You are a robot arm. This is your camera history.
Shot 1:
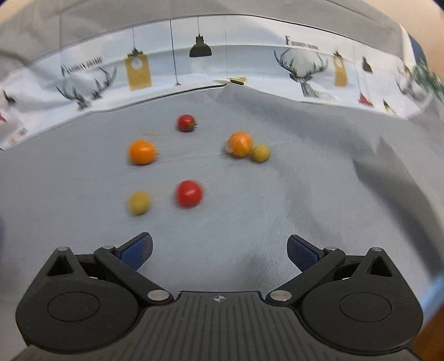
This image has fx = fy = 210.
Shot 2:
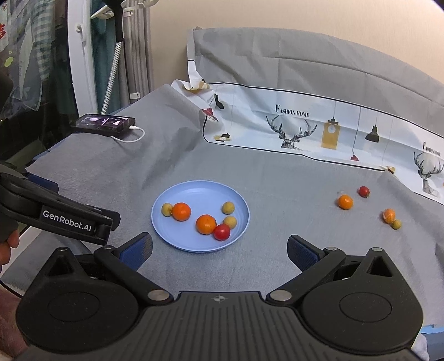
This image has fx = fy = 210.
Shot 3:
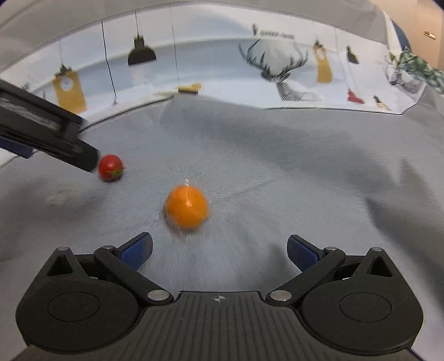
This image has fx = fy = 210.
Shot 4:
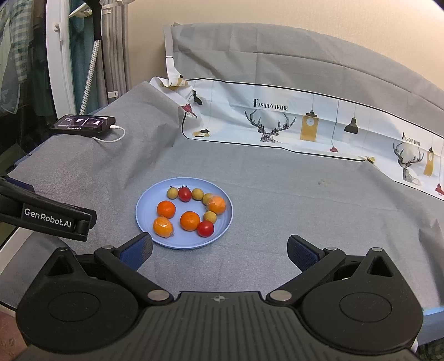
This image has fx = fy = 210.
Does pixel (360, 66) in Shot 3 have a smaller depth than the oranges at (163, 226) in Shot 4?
No
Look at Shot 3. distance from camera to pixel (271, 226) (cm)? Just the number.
17.3
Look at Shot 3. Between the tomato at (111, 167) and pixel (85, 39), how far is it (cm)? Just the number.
30.6
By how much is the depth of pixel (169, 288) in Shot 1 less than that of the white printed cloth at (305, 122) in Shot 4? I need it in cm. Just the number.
53.4
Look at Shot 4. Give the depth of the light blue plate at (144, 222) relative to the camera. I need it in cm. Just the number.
39.0
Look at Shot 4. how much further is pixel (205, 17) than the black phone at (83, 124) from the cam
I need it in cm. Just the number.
33.5
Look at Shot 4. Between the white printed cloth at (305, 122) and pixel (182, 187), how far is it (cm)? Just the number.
52.0
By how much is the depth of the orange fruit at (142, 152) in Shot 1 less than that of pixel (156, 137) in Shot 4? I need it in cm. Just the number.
25.8
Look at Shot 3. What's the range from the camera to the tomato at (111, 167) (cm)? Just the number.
20.2
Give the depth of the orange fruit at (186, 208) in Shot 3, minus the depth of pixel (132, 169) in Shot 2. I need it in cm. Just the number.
-25.7
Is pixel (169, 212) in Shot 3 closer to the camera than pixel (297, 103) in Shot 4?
Yes
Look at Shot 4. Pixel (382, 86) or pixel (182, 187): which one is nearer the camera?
pixel (182, 187)
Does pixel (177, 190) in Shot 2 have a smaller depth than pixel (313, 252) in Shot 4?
No
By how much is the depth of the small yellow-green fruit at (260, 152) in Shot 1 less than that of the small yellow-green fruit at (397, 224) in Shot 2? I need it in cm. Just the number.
10.2
